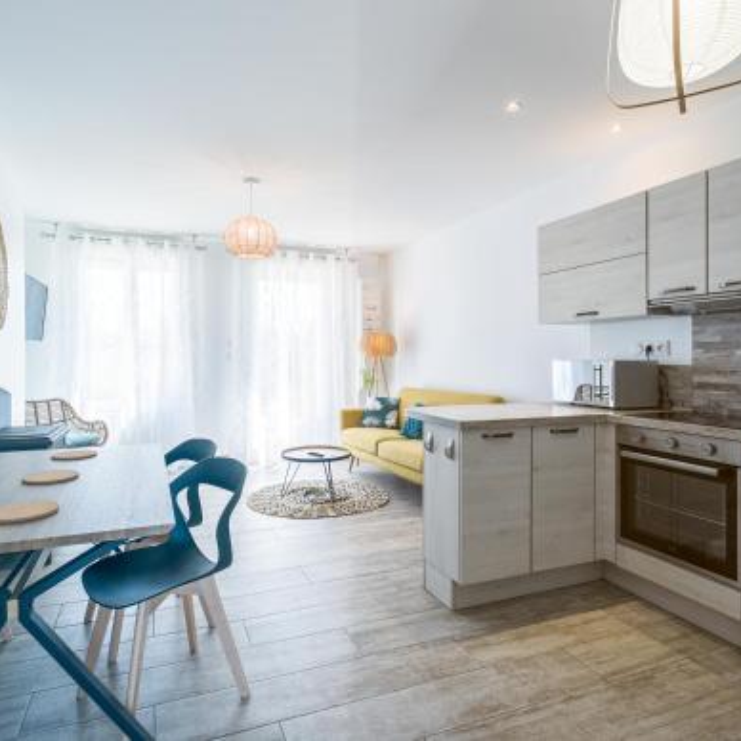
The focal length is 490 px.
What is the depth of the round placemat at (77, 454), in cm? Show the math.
Edge pixels: (50, 457), (98, 453)
Actual size ≈ 23.3 cm
Size in the image = √((98 − 50)² + (457 − 453)²) = 48 px
Distance = focal length × actual size ÷ size in the image = 490 × 23.3 ÷ 48 = 237.9 cm
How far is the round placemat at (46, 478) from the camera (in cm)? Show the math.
Edge pixels: (21, 480), (79, 475)
Actual size ≈ 22.8 cm
Size in the image = √((79 − 21)² + (480 − 475)²) = 58 px
Distance = focal length × actual size ÷ size in the image = 490 × 22.8 ÷ 58 = 192.6 cm
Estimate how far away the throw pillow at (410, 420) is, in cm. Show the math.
Edge pixels: (413, 402), (411, 439)
Actual size ≈ 35.7 cm
Size in the image = √((413 − 411)² + (439 − 402)²) = 37 px
Distance = focal length × actual size ÷ size in the image = 490 × 35.7 ÷ 37 = 472.8 cm
